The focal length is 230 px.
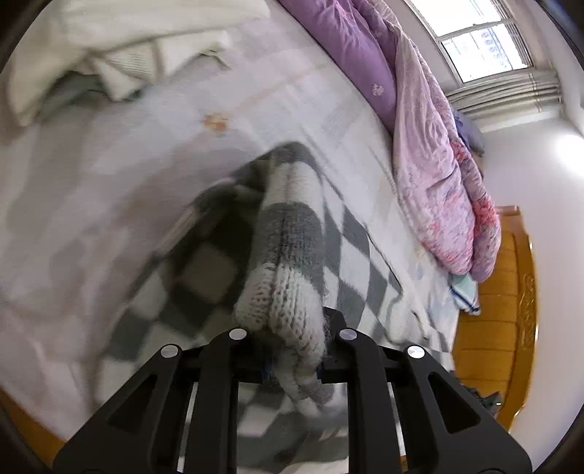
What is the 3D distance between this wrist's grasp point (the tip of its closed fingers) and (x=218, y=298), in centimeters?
8.0

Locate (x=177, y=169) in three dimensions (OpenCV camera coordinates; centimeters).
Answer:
(-11.7, -6.5, 19.6)

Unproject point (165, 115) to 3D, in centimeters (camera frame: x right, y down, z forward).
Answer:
(-13.7, -12.7, 18.4)

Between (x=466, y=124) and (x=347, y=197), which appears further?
(x=466, y=124)

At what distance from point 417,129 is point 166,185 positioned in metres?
0.62

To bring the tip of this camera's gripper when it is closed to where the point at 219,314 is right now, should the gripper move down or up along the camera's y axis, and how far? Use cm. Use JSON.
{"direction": "down", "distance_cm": 3.3}

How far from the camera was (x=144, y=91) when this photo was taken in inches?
6.57

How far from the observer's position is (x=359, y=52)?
410 mm

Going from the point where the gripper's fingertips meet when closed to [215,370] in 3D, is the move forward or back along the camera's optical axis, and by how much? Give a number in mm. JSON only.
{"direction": "back", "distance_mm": 76}

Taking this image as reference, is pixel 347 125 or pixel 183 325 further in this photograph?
pixel 347 125

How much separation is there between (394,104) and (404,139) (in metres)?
0.10

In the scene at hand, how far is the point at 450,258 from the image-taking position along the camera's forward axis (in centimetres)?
64.4

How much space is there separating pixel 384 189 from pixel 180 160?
42.6 cm

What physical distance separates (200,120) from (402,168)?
1.659 ft

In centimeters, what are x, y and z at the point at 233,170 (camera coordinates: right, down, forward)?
(-6.8, -7.2, 23.5)

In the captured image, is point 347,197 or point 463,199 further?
point 463,199

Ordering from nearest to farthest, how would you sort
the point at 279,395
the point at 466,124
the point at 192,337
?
the point at 192,337 → the point at 279,395 → the point at 466,124

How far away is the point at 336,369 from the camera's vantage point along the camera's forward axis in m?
0.06

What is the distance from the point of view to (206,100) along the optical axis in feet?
0.71

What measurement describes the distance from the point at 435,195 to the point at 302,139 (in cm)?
49.4

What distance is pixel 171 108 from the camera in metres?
0.19

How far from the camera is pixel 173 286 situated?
15.8cm

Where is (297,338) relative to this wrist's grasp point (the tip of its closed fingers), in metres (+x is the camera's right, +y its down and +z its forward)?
(0.001, -0.001, -0.063)

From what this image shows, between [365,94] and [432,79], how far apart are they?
0.62m

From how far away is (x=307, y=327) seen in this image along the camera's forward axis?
0.07 meters

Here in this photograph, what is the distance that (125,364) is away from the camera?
4.73 inches

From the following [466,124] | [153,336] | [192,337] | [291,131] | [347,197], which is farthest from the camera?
[466,124]
